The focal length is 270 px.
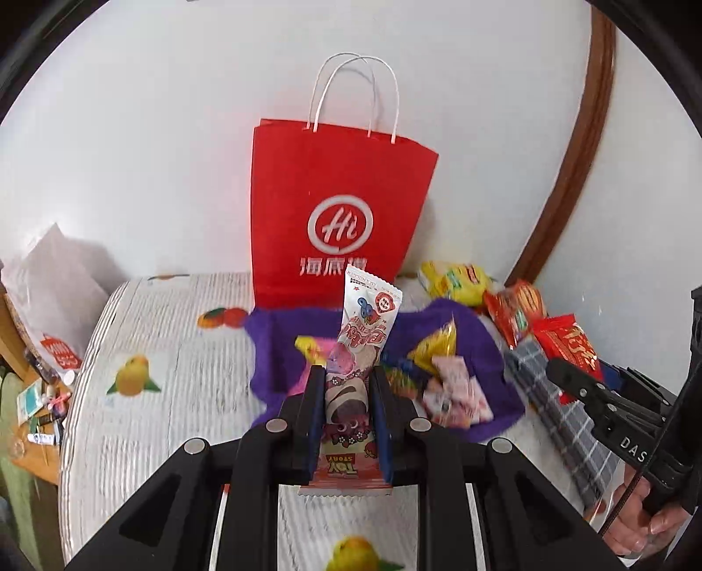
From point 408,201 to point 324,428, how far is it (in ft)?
1.004

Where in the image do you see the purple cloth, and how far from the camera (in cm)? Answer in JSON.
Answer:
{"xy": [281, 334], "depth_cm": 34.8}

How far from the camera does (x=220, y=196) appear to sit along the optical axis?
36.3cm

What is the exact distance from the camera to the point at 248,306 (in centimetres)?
41.1

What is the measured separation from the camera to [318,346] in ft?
1.052

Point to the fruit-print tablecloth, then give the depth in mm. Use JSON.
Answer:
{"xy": [166, 343], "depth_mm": 319}

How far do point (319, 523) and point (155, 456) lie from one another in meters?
0.188

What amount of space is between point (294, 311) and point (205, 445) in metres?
0.306

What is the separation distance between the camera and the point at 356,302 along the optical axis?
0.444ft

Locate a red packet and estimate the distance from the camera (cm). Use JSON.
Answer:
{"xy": [566, 347], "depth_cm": 14.7}

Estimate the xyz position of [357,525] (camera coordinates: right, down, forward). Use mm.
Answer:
(12, 218, 202)

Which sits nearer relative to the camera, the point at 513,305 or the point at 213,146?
the point at 213,146

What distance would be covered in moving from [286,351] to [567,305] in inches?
27.11

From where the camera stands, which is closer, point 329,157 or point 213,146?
point 329,157

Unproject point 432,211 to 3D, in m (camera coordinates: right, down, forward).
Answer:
(0.168, -0.181, 0.482)

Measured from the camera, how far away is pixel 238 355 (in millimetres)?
336

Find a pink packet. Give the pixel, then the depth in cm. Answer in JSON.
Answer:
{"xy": [460, 387], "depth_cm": 30.7}

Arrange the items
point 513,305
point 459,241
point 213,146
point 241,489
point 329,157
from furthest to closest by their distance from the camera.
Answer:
point 459,241 → point 513,305 → point 213,146 → point 329,157 → point 241,489

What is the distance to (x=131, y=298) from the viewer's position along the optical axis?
0.360m

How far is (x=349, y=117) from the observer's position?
32.6cm

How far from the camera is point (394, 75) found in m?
0.284
